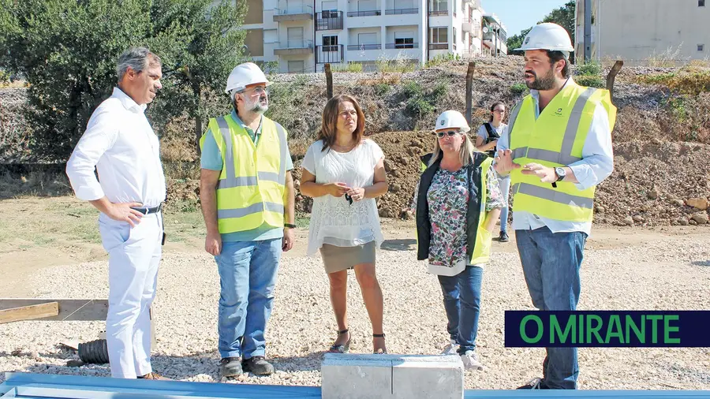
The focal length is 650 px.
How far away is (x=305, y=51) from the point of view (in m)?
48.8

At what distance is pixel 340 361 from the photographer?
9.43 ft

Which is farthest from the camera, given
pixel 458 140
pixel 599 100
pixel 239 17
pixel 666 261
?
pixel 239 17

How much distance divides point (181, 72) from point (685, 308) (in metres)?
13.6

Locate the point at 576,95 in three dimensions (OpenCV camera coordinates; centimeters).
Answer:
(124, -59, 364)

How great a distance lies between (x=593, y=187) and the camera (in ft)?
12.1

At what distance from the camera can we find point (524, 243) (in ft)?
12.5

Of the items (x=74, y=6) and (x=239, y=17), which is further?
(x=239, y=17)

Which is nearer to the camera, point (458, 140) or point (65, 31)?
point (458, 140)

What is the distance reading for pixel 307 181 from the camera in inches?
193

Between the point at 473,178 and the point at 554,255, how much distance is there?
43.3 inches

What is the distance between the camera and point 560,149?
143 inches

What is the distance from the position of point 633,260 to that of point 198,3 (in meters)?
12.9

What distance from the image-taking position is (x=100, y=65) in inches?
582

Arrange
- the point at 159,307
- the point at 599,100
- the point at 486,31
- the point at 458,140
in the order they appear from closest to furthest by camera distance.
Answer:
the point at 599,100
the point at 458,140
the point at 159,307
the point at 486,31

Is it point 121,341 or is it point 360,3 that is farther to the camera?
point 360,3

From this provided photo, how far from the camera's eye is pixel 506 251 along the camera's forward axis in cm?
953

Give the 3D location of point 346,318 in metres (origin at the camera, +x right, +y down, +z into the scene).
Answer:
(-0.07, 0.93, 5.10)

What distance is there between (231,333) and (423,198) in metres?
1.66

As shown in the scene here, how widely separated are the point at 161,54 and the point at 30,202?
4646mm

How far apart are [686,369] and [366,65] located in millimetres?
42016

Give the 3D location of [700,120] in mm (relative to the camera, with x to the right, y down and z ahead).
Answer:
(9472, -2171, 17750)

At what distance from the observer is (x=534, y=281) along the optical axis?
3826 mm
